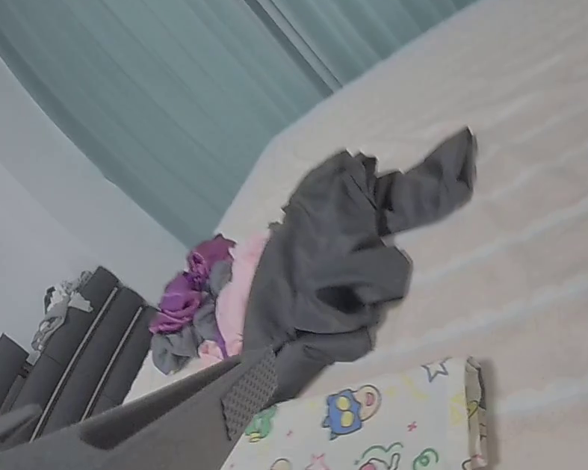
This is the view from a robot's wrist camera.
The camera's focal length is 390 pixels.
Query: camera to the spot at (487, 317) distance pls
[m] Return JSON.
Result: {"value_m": 0.299}
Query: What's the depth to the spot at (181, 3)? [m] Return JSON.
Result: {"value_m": 1.617}
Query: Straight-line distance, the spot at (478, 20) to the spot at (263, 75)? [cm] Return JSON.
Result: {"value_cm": 112.5}
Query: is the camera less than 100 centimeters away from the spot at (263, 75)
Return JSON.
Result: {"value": false}
